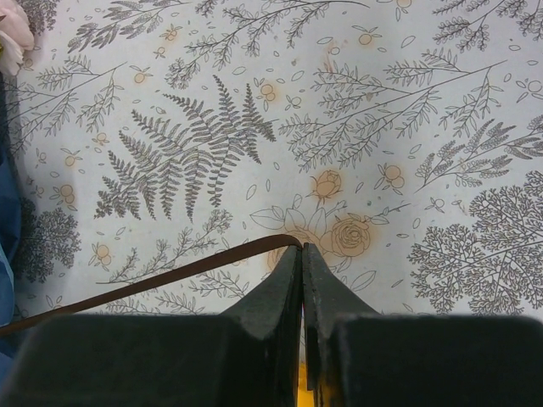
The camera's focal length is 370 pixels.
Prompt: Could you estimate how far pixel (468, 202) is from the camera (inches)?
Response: Somewhere near 9 in.

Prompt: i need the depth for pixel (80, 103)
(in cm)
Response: About 31 cm from the camera.

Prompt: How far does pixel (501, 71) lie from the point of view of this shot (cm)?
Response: Approximately 23 cm.

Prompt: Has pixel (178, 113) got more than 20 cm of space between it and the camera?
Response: Yes.

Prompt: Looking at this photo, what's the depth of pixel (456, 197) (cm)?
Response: Depth: 23 cm.

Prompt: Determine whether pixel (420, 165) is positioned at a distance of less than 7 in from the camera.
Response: No.

